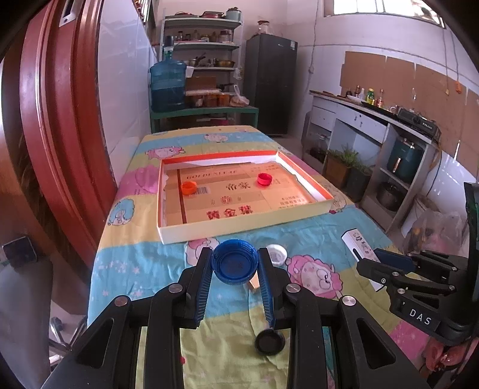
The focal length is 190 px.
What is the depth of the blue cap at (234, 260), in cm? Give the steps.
True span ≈ 3.1 cm
Endpoints: (234, 238), (234, 285)
Apparent span = 285 − 238 = 47 px
Depth = focal length × true span / apparent span = 190 × 3.1 / 47 = 12.5 cm
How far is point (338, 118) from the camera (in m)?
1.23
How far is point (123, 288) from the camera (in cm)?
18.1
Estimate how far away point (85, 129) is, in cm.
21.0
